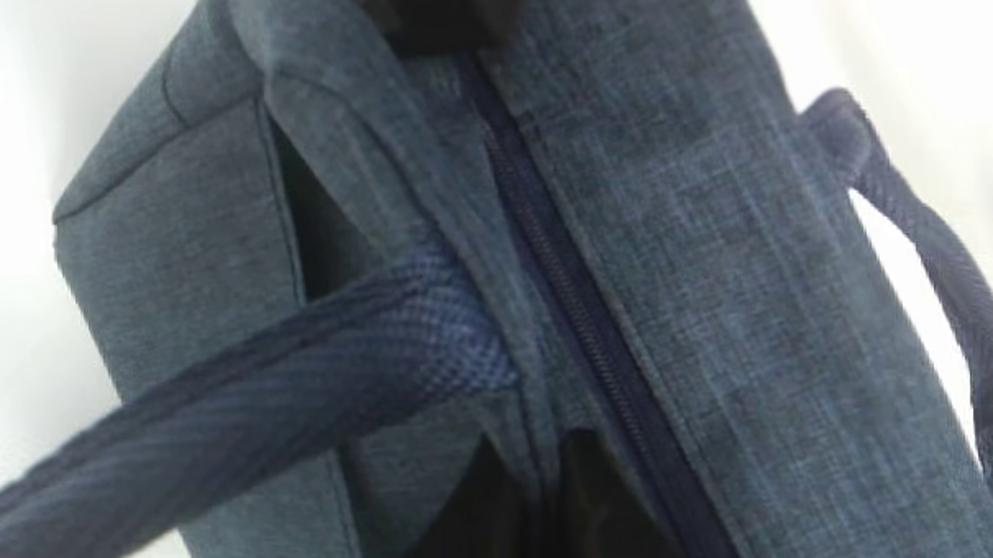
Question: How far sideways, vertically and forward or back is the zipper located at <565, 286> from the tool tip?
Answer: 3 mm right, 31 mm up and 5 mm forward

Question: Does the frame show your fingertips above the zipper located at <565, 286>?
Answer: no

